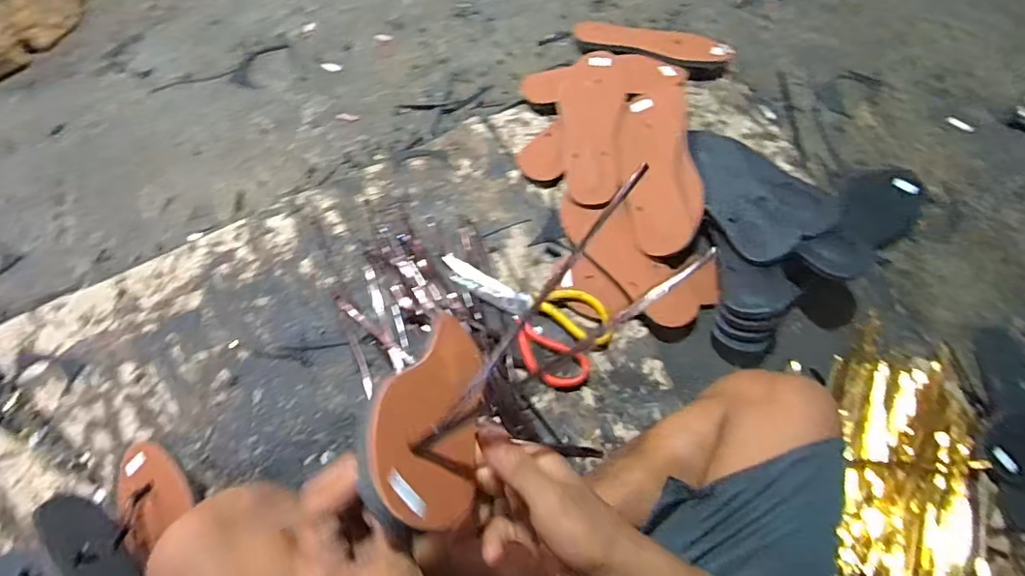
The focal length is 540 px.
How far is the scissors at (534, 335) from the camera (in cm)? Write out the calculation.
Opposite edges: (449, 253), (566, 389)
Real span across the view ≈ 23.2 cm
Span in the image = sqrt((566 - 449)^2 + (389 - 253)^2) = 179 px
Distance = focal length * real span / span in the image = 540 * 23.2 / 179 = 70.0 cm
